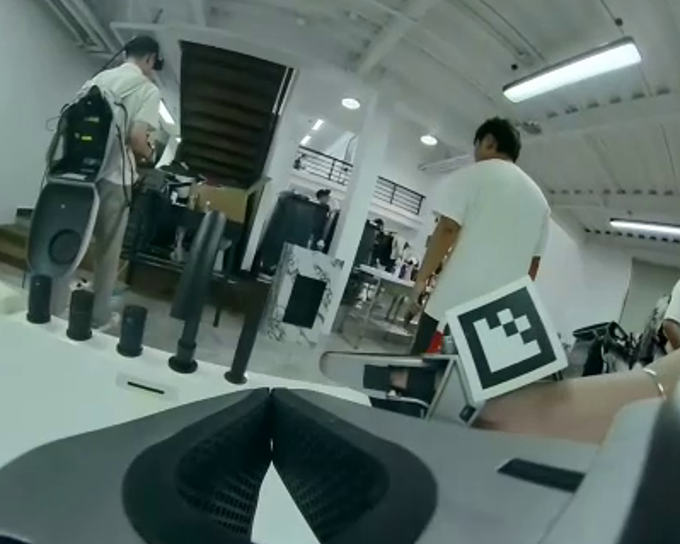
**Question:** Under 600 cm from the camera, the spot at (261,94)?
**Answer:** Yep

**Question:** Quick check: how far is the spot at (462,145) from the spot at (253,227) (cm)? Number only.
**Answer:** 382.8

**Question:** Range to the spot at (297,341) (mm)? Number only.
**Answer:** 2955

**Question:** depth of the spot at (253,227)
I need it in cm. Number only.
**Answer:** 336.2

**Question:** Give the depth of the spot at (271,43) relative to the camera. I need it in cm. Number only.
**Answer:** 264.1

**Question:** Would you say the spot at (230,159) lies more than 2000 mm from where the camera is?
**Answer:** Yep

